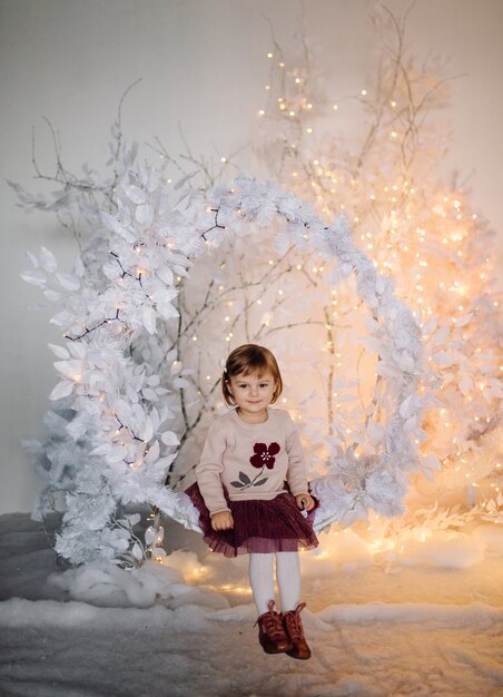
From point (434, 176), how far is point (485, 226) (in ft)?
1.49

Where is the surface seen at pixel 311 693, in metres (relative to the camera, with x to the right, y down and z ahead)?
(0.14, 0.83, 1.75)

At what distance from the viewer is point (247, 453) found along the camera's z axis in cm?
213

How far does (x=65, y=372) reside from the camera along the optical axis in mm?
2109

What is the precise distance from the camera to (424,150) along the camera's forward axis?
3.36 meters

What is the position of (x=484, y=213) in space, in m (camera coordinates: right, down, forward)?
(1.14, -0.66, 3.56)

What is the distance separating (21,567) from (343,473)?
1.23 metres

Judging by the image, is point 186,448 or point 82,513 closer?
point 82,513

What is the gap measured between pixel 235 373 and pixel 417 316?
0.60m

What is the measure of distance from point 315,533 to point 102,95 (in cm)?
226

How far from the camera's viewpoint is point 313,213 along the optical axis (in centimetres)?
228

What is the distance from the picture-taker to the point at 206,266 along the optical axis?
3.38 metres

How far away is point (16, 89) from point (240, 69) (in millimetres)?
1041

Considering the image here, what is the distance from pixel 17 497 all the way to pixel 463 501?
204 centimetres

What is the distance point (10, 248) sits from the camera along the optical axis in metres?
3.29

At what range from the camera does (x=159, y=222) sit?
215 centimetres

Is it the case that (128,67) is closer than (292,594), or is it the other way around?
(292,594)

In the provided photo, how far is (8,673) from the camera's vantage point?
6.05ft

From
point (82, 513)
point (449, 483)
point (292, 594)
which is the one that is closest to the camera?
point (292, 594)

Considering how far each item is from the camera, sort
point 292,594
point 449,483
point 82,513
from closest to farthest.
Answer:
point 292,594 < point 82,513 < point 449,483

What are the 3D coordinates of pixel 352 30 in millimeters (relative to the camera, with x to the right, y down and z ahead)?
(482, -1522, 3482)

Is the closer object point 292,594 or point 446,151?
point 292,594

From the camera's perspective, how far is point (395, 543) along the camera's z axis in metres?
2.68
